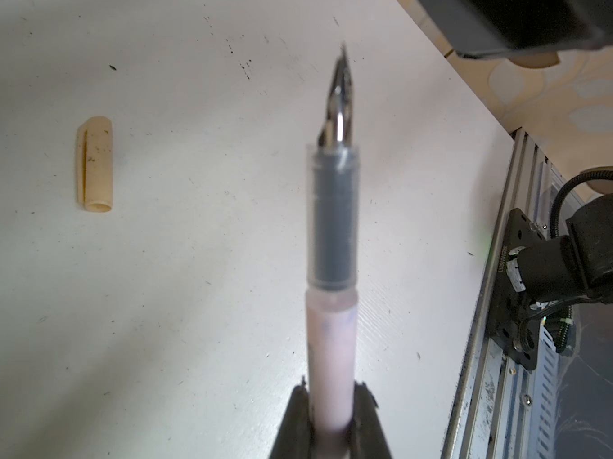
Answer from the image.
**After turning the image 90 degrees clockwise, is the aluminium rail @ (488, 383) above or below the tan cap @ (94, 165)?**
Below

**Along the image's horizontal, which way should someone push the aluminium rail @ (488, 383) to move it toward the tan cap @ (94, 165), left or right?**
Left

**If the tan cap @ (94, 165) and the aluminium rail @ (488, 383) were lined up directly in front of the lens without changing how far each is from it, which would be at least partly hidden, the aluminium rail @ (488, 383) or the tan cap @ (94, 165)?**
The aluminium rail

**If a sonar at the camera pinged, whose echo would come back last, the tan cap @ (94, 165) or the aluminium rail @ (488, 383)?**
The aluminium rail

